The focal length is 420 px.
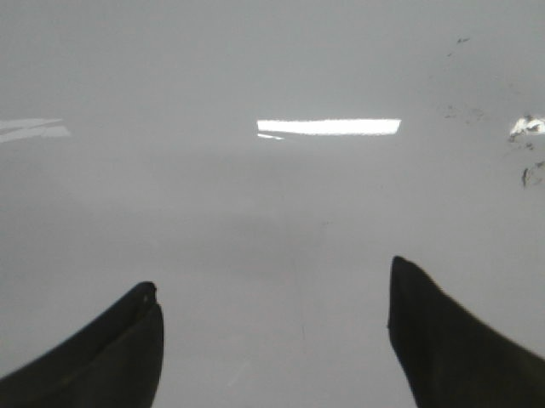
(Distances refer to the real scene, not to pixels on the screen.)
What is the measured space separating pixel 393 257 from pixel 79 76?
297mm

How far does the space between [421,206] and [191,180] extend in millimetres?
189

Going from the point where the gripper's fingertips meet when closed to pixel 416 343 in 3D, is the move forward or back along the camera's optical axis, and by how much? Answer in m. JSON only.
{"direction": "back", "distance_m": 0.018}

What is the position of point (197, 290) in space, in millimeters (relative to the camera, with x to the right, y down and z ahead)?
(-62, 83, 360)

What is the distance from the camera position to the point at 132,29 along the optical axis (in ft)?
1.11

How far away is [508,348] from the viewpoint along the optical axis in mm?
77

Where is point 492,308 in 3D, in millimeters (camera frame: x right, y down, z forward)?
(182, 93, 345)

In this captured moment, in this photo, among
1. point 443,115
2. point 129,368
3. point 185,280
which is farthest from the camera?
point 185,280

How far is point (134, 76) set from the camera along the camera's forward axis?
34.3 centimetres

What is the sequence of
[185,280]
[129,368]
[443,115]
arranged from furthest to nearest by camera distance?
[185,280], [443,115], [129,368]

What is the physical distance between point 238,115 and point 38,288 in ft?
0.76

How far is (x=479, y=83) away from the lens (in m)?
0.33

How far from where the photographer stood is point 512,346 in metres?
0.08

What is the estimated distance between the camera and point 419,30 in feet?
1.08

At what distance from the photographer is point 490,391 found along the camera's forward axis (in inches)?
2.66

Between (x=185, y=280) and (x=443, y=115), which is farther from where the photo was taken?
(x=185, y=280)

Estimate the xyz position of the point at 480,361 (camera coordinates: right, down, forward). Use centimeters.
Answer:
(3.6, 2.9, 7.3)

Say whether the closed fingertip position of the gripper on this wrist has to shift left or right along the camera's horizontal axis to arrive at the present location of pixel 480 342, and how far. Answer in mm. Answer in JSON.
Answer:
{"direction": "right", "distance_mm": 36}

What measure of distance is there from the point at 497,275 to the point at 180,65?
12.12 inches

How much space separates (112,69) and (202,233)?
0.15 metres

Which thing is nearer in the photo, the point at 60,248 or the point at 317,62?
the point at 317,62

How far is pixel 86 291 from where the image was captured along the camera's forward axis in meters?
0.37

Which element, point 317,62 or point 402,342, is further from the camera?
point 317,62

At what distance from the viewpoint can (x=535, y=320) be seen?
345mm

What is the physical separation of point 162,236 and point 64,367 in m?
0.29

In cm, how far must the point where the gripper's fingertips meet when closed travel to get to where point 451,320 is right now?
4.6

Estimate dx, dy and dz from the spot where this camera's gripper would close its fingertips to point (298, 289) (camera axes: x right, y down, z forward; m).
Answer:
(0.021, 0.048, 0.237)
